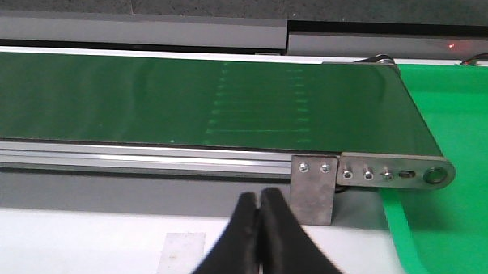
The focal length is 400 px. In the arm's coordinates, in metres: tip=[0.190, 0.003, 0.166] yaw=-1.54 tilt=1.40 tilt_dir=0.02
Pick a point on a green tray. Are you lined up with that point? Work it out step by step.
Green tray: pixel (462, 194)
Spot straight below the gripper: below the image
Offset right in the image ≈ 0.181 m
Offset up in the image ≈ 0.183 m
Image right, in the arm's axes = (cos(yaw), sin(yaw)) = (cos(-1.54), sin(-1.54)) = (0.031, -1.000)
Image up, in the arm's axes = (-sin(yaw), cos(yaw)) = (1.000, 0.031)
Move = offset right × image right + offset up × image up = 0.181 × (0.031, -1.000) + 0.183 × (1.000, 0.031) = (0.189, -0.175) m
New position = tip + move = (0.190, 0.003) + (0.189, -0.175) = (0.379, -0.172) m
Distance to move = √(0.189² + (-0.175)²) = 0.258 m
Lined up (within 0.02 m)? 0.258 ≥ 0.02, so no
